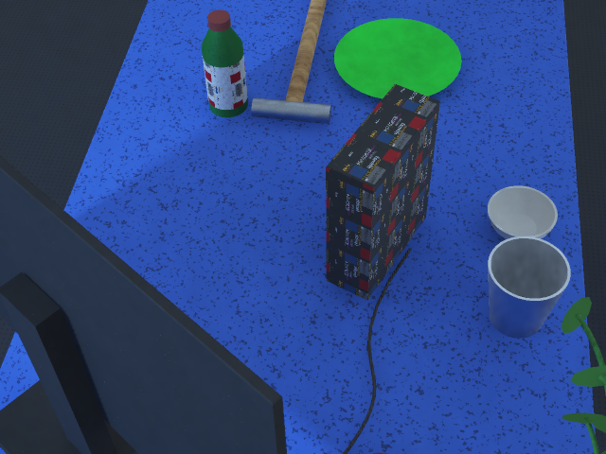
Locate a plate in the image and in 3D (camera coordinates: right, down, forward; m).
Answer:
[397,57], at (0.141, -0.255, 1.377)

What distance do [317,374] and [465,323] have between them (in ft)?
0.61

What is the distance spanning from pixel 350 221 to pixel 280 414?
48.6 centimetres

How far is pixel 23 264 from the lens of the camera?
2.519ft

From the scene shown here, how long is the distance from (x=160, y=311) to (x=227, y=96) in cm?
74.4

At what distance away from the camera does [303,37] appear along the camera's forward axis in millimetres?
1382

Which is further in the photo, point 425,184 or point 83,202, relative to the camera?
point 83,202

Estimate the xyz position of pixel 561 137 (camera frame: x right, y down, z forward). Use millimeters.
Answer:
(356, -123, 1265)

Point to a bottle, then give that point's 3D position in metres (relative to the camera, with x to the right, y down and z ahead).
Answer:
(224, 66), at (-0.105, -0.216, 1.235)

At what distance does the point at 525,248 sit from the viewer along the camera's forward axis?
3.419ft

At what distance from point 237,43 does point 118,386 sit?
59.5cm

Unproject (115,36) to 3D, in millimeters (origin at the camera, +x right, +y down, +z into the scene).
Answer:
(-542, -551, 2647)

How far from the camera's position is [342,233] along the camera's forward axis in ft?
3.37

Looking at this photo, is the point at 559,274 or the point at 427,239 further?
the point at 427,239

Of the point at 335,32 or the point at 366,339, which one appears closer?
the point at 366,339

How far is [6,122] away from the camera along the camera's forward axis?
2.42 metres

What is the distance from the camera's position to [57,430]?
0.98m

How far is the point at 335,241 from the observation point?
1047mm

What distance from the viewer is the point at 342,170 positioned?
3.141 feet
